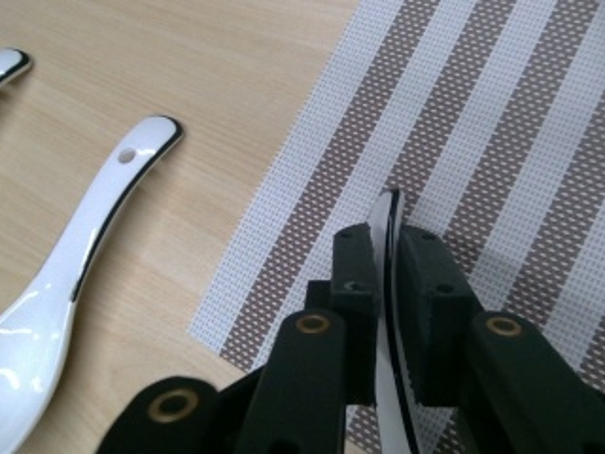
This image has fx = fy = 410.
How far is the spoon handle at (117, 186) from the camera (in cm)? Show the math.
Physical span ≈ 6.6 cm
Opposite edges: (54, 286), (163, 117)
Span in the image = √((163 - 54)² + (286 - 117)²) = 201 px
Distance = focal length · physical span / span in the image = 410 · 6.6 / 201 = 13.5 cm
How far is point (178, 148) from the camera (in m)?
0.15
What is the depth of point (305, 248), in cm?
12.8
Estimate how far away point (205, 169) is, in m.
0.14
